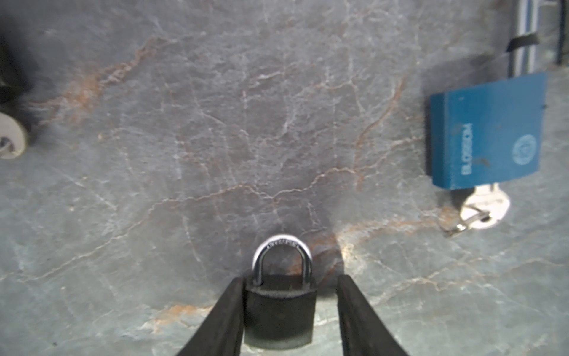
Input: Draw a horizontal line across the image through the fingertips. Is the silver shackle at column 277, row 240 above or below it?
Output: Above.
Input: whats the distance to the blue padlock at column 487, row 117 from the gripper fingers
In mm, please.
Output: 102 millimeters.
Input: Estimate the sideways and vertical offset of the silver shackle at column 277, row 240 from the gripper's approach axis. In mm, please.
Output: 4 millimeters left / 22 millimeters up.
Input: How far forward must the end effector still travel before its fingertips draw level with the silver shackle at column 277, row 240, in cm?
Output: 0.8 centimeters forward.
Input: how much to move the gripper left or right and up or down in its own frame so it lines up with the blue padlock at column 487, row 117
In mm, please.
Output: 71 millimeters right / 73 millimeters up.
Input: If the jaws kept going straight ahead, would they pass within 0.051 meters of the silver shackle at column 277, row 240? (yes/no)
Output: yes
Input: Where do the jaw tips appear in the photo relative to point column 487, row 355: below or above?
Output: Above.
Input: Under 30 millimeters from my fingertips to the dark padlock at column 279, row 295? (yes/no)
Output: yes
